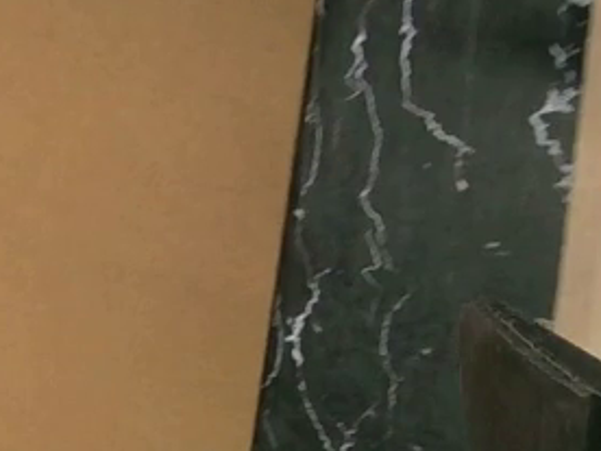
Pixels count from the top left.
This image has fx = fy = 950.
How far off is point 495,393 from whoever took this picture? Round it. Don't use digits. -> five inches
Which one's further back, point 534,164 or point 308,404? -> point 308,404
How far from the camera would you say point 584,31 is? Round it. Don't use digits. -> nine inches
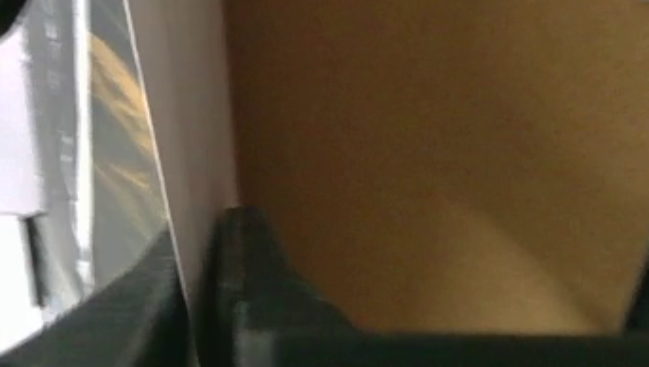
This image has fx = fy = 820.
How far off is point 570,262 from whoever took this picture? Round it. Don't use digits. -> six inches
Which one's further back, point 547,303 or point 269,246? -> point 547,303
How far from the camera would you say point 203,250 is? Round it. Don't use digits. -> five inches
